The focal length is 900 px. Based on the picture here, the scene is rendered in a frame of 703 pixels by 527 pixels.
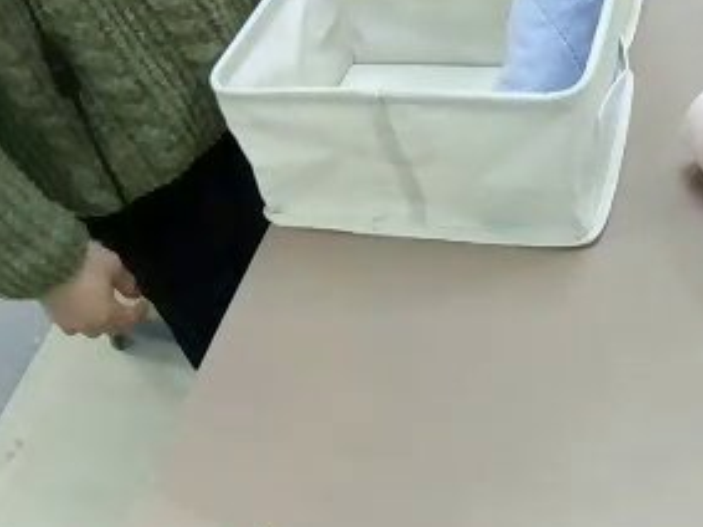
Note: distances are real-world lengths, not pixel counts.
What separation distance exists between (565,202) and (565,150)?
0.160 feet

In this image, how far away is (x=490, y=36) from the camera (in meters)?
0.778

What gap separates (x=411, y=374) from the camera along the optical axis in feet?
2.001

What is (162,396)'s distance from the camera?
179.1 centimetres

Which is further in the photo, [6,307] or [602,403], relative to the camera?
[6,307]

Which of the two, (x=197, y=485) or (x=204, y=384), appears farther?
(x=204, y=384)

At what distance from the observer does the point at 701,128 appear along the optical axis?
61.3 centimetres

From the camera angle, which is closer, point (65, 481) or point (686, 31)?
point (686, 31)

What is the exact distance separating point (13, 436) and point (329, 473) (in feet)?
4.762

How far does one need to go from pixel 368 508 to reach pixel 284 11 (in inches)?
16.21

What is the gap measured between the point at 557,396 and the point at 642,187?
0.196m

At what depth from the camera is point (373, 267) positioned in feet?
2.236

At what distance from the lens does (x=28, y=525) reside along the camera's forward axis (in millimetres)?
1654

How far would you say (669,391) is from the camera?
0.549 metres

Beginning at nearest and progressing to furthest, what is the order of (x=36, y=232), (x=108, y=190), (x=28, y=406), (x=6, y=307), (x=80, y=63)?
(x=36, y=232), (x=80, y=63), (x=108, y=190), (x=28, y=406), (x=6, y=307)

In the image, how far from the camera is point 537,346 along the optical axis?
1.961 ft

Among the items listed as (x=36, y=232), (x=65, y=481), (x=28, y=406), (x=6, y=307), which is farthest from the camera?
(x=6, y=307)

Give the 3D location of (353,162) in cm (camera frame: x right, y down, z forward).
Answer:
(0.1, -7.3, 65.2)

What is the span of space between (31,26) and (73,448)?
124.4 centimetres

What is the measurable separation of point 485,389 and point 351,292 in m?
0.136

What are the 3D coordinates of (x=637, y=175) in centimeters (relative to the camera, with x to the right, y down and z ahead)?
(22.1, -7.0, 67.4)

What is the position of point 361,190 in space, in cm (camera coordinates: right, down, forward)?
(0.7, -5.5, 67.1)

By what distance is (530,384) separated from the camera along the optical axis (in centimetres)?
58.0
